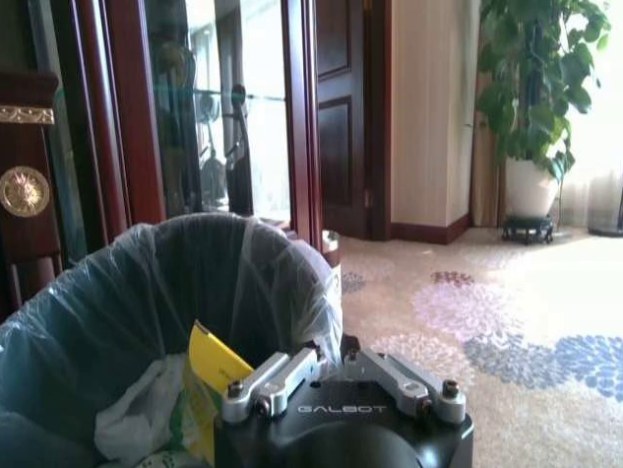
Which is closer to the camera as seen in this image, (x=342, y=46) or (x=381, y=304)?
(x=381, y=304)

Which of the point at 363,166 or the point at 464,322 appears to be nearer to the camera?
the point at 464,322

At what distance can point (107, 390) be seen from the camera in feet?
0.766

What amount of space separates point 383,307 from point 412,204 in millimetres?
1101

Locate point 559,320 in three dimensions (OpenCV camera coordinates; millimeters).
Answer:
(918, 241, 1162)

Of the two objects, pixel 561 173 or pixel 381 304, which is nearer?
pixel 381 304

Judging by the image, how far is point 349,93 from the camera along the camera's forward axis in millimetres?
2349

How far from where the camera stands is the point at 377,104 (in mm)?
2256

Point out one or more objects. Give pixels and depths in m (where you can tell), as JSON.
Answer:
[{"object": "trash bin", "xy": [116, 294], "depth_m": 0.242}, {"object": "yellowish wrapper", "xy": [212, 374]}, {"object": "white plastic bag", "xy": [136, 422]}]

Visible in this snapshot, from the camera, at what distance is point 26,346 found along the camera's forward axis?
0.210m

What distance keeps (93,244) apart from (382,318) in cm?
100.6

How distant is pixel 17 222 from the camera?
1.153 ft

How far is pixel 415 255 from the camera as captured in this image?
199.7 centimetres

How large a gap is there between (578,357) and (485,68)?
1586 mm

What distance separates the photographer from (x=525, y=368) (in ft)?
3.051

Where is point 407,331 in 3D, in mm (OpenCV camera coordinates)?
(353, 268, 1165)

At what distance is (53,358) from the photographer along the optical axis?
0.713 feet

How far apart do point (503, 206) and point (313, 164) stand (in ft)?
7.010
